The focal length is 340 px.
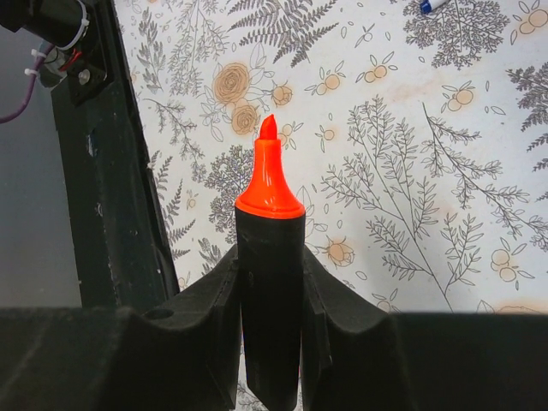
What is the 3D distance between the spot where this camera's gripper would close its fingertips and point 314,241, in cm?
11.0

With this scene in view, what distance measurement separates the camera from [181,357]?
2.01 inches

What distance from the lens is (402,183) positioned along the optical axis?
23.0cm

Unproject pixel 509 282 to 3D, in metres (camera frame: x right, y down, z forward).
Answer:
(0.138, 0.043, 0.196)

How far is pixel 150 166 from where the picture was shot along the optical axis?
344 millimetres

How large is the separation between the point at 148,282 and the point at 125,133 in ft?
0.55

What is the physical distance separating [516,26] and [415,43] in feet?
0.19

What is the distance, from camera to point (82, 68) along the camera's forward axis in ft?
1.35

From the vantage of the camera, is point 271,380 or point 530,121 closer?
point 271,380

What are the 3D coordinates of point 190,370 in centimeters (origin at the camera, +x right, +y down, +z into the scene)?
(-1.4, 2.7, 5.6)

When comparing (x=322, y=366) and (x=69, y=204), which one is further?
(x=69, y=204)

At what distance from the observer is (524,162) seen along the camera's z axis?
200 millimetres

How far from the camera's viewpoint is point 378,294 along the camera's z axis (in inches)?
9.00

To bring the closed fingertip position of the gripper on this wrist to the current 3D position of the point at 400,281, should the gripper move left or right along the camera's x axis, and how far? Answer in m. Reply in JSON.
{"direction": "right", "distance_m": 0.085}

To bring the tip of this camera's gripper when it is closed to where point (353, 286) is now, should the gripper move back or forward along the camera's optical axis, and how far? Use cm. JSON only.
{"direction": "forward", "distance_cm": 8.8}

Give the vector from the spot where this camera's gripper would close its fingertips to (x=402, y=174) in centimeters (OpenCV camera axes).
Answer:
(8.9, -4.3, 8.2)

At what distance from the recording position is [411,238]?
8.80 inches

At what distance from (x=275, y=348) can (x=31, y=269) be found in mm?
440

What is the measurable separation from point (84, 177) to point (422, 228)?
1.206 ft

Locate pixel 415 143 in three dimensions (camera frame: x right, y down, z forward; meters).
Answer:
(0.097, -0.045, 0.229)

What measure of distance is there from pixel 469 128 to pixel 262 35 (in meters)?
0.19

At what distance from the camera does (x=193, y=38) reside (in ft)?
1.11

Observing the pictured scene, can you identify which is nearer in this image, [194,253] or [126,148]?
[194,253]

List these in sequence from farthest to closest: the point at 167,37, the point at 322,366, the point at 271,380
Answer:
the point at 167,37 > the point at 271,380 > the point at 322,366

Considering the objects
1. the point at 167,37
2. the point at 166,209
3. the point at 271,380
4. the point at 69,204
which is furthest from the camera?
the point at 69,204

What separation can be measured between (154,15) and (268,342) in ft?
1.28

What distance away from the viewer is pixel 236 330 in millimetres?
105
